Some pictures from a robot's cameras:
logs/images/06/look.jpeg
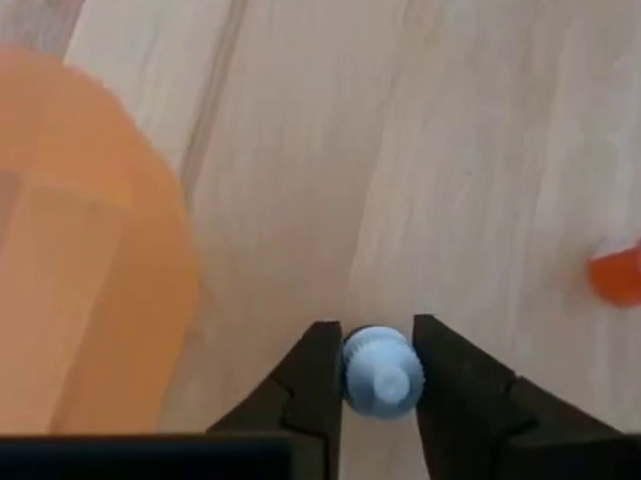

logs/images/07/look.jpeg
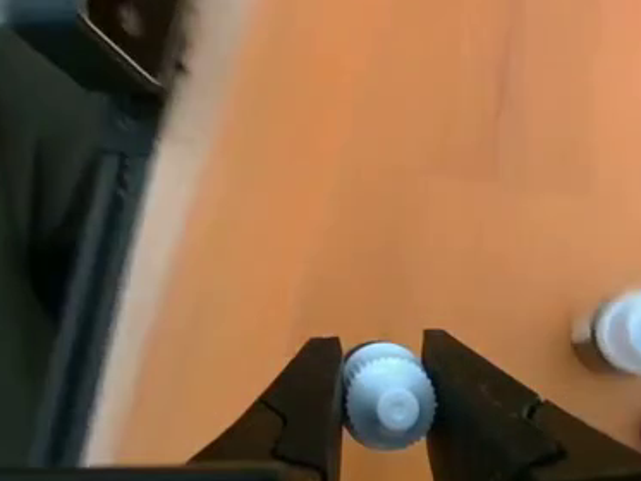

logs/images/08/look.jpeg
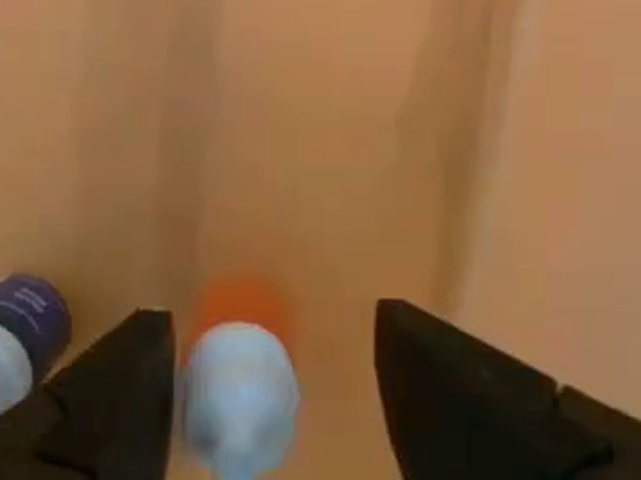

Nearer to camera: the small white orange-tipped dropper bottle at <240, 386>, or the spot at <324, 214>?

the small white orange-tipped dropper bottle at <240, 386>

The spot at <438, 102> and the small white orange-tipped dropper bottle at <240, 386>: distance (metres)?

0.060 metres

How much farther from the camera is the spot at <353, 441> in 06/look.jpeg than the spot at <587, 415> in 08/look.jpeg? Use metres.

0.042 metres

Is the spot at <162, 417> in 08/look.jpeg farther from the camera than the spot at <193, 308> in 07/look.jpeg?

no

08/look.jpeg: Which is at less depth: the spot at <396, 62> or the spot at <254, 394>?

the spot at <254, 394>

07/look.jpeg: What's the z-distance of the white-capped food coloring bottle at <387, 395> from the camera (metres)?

0.083 metres

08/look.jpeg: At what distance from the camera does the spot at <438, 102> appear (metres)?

0.121 metres

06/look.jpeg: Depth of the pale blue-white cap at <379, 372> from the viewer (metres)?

0.086 metres

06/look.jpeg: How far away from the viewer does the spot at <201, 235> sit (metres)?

0.127 metres

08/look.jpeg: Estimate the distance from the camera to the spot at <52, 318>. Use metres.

0.112 metres

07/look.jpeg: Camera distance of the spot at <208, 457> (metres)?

0.059 metres

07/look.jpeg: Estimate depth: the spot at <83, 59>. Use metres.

0.159 metres

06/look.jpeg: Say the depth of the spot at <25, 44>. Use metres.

0.137 metres

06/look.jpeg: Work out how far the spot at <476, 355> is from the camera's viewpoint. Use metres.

0.083 metres

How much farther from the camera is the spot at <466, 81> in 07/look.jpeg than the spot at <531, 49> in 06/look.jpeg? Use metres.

0.029 metres

